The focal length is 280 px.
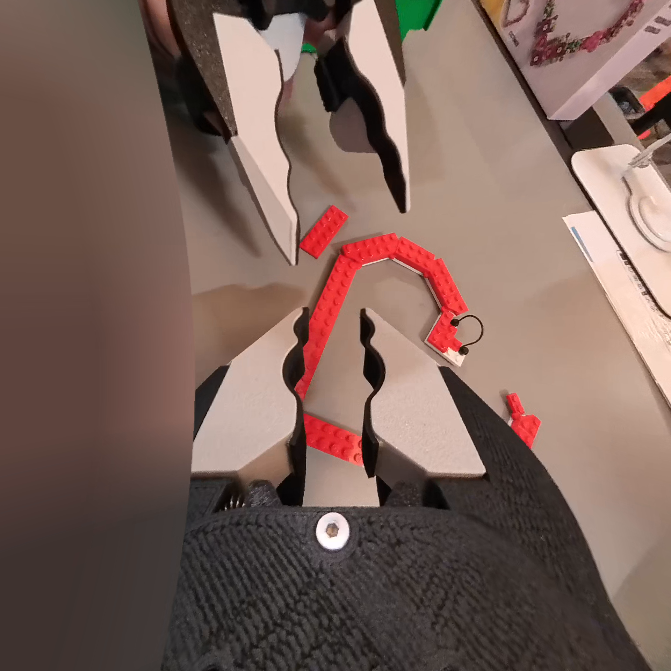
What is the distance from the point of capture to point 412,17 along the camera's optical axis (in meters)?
0.270

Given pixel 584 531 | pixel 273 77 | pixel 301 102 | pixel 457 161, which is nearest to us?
pixel 273 77

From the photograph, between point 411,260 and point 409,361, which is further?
point 411,260

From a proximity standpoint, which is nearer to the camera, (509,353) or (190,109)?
(190,109)

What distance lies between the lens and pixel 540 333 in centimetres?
25.0

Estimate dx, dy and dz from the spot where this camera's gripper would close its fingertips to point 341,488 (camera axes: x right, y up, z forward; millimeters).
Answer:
(4, -106, 17)

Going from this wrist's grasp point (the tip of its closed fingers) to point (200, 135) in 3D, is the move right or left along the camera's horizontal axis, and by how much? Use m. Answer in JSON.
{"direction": "left", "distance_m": 0.100}

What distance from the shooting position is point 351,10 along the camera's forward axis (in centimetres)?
13.5

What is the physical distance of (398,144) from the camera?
164 mm

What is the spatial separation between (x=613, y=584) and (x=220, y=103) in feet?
1.245

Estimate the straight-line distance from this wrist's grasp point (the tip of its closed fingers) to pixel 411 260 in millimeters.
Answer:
100

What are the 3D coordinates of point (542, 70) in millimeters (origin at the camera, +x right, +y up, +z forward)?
(251, 322, 342)

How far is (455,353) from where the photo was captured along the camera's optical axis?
214mm

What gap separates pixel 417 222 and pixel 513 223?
11.2cm

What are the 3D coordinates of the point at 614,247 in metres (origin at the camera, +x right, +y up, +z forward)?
(0.314, 0.098, 0.316)

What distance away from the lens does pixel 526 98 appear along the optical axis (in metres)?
0.352

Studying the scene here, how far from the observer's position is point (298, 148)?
23.3 centimetres

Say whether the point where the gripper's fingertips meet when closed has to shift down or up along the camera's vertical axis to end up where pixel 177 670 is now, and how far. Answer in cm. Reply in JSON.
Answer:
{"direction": "down", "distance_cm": 5.7}

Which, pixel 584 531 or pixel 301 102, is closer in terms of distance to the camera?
pixel 584 531

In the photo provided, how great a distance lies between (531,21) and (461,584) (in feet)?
1.815

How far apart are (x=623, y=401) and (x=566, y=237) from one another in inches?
6.67

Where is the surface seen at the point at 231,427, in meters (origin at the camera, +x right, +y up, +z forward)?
(-0.027, -0.024, 0.074)

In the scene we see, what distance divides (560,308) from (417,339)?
162 millimetres

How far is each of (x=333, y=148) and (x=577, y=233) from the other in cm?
27.5

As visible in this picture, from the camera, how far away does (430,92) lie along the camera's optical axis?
301 millimetres

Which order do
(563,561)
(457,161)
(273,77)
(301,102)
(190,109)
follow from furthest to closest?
(457,161) > (301,102) > (190,109) > (273,77) > (563,561)

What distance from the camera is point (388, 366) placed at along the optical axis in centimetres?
9.4
